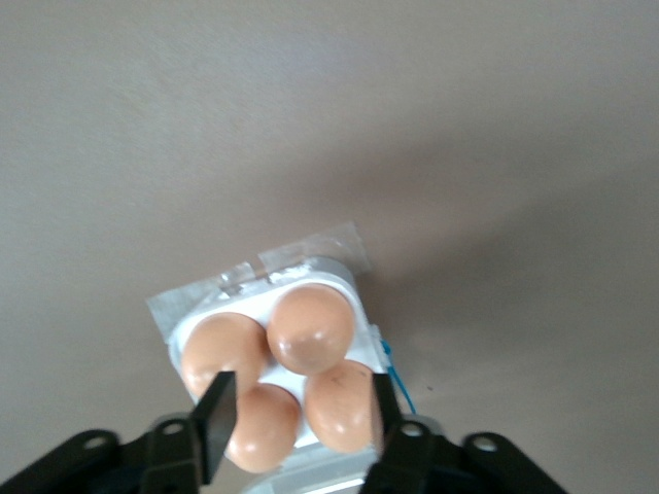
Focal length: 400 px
Input: Tell me whether the tray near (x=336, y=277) is left or right of the end effector.
Output: right
Input: Is my end effector aligned on the egg inside 0.4 inches? Return a boolean.
Output: false
Input: How far is the tray beyond where the jaws currently end, along the gripper axis (inches)?
Output: 1.6
